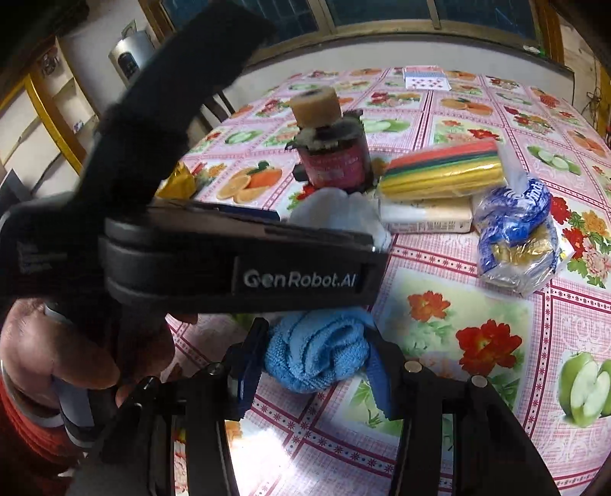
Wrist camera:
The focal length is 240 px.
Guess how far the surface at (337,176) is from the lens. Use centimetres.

Roughly 17.3 centimetres from the viewpoint.

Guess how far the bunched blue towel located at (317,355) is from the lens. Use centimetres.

Roughly 9.4 centimetres from the viewpoint.

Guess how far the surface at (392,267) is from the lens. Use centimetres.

Roughly 14.4 centimetres from the viewpoint.

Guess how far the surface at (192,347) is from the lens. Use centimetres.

Roughly 15.1 centimetres from the viewpoint.

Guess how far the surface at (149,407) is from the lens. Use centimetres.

Roughly 5.4 centimetres from the viewpoint.

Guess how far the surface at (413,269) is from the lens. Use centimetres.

Roughly 13.8 centimetres from the viewpoint.

